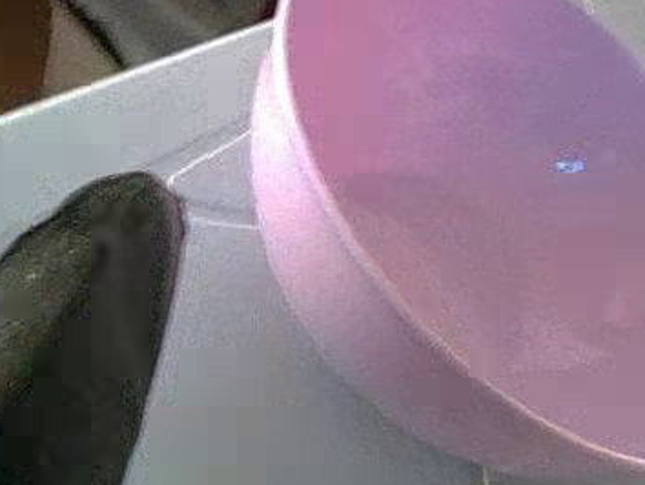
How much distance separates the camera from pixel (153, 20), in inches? 34 in
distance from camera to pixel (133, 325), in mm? 81 mm
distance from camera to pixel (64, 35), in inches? 34 in
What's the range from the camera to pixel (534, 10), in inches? 8 in
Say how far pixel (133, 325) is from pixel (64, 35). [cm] 87 cm
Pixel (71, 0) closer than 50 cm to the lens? no
